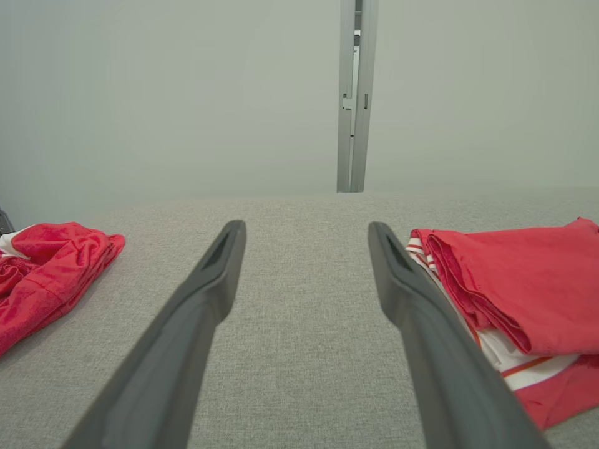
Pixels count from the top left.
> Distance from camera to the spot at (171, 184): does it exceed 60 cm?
yes
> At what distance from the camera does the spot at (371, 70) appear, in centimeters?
approx. 72.2 cm
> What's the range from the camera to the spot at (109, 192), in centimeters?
approx. 84.8 cm
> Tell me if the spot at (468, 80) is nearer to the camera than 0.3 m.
no
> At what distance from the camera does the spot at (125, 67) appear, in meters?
approx. 0.698 m
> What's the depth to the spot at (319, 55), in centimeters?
approx. 70.4 cm
